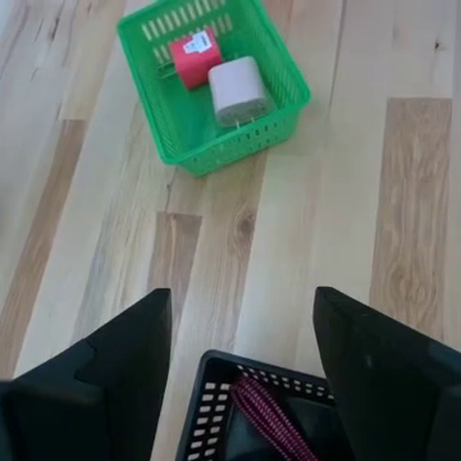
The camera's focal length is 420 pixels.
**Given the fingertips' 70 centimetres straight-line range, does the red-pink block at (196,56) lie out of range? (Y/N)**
N

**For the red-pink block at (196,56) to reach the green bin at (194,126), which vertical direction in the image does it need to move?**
down

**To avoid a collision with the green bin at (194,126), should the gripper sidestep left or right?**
right

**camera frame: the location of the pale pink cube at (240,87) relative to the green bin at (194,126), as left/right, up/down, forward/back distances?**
right by 3.8 centimetres, up by 2.2 centimetres, back by 3.4 centimetres

